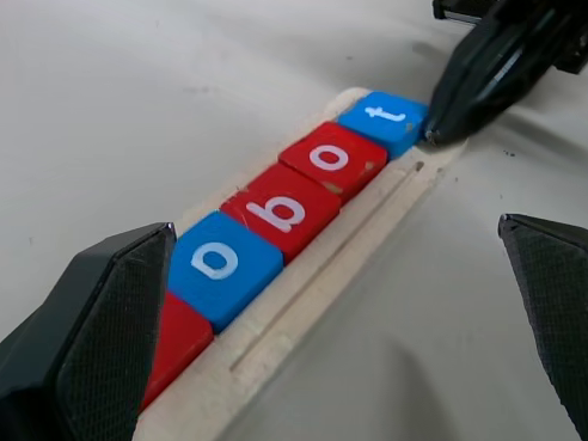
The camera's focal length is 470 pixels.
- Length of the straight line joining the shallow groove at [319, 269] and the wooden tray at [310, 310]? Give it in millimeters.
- 15 millimeters.
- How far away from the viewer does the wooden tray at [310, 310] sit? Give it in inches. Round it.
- 5 inches.
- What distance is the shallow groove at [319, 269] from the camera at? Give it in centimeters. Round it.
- 15 centimeters.
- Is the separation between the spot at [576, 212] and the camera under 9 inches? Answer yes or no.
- Yes.
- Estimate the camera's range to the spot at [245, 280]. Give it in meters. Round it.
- 0.14 meters.
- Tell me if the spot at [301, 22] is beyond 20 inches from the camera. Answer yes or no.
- No.
